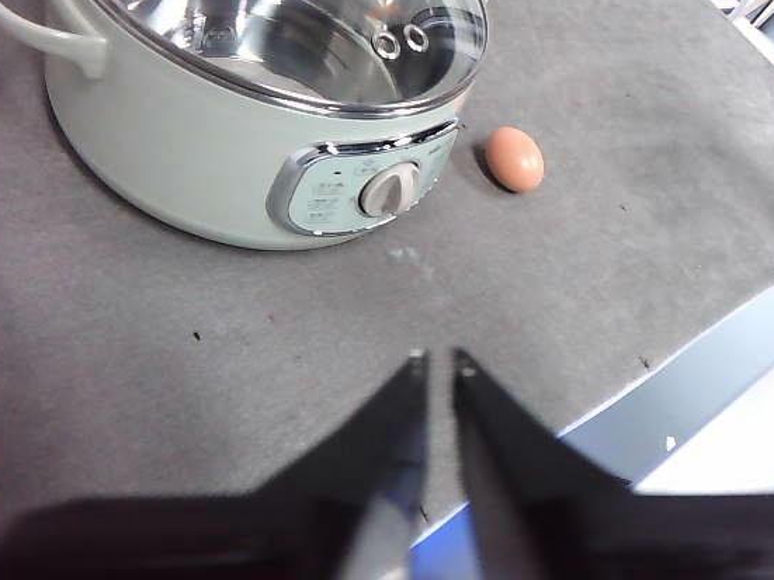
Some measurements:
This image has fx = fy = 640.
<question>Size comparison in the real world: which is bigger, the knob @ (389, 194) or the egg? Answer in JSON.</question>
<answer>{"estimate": "egg"}</answer>
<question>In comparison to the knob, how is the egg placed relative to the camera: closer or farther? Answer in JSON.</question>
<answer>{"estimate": "farther"}</answer>
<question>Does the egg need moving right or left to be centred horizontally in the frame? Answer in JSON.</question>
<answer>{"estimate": "left"}</answer>
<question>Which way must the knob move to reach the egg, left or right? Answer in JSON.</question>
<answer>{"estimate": "right"}</answer>
